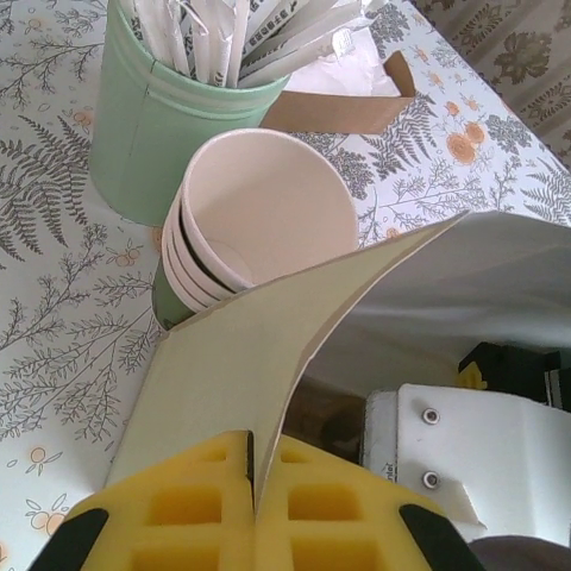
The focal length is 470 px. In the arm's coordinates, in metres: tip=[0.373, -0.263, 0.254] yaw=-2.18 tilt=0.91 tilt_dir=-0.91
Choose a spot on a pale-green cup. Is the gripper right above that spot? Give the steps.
Pale-green cup: at (154, 113)
Spot straight below the gripper: (123, 473)
Error right in the picture ≈ -0.014 m (measured in the arm's xy plane; from this camera angle, the point appears right of the landing spot)
Error up in the picture ≈ 0.177 m
Picture right, in the arm's axes = (cos(yaw), sin(yaw)) = (cos(-2.18), sin(-2.18)) = (-0.572, -0.820)
Picture up, in the arm's axes = (-sin(yaw), cos(yaw)) = (0.820, -0.572)
Move = error right · picture right + error up · picture up = -0.014 · (-0.572, -0.820) + 0.177 · (0.820, -0.572) = (0.153, -0.090) m
Target = tip + move = (0.373, -0.263) + (0.153, -0.090) = (0.526, -0.353) m
Length of the move = √(0.153² + (-0.090)²) = 0.178 m
Lined up (within 0.02 m)? 0.178 ≥ 0.02, so no
